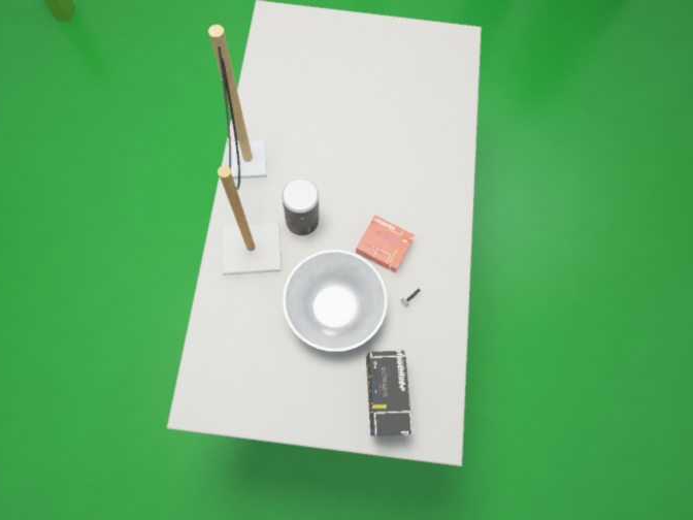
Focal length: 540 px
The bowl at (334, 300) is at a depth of 101.2 centimeters.
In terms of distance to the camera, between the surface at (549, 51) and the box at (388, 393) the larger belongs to the surface at (549, 51).
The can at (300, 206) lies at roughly 94.0 centimeters from the camera.
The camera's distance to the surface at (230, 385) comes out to 95.8 centimeters.
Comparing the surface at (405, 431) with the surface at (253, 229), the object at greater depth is the surface at (253, 229).
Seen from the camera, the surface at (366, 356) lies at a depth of 96.9 centimeters.
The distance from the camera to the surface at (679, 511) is 157.5 centimeters.
